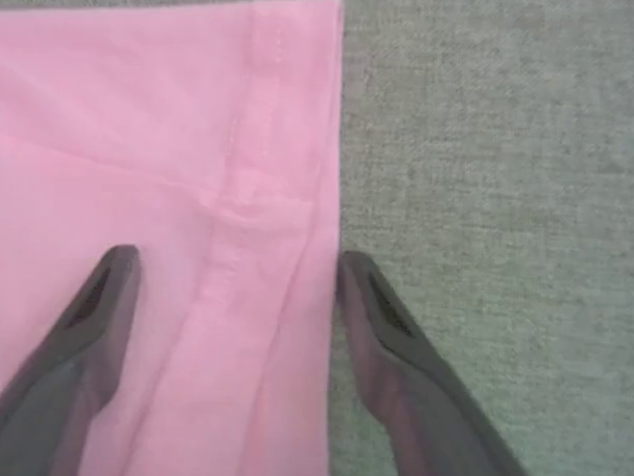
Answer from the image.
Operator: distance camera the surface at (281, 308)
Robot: about 103 mm
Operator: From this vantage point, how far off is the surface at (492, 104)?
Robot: about 112 mm
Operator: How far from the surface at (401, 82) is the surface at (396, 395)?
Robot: about 65 mm
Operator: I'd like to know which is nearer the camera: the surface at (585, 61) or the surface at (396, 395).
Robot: the surface at (396, 395)
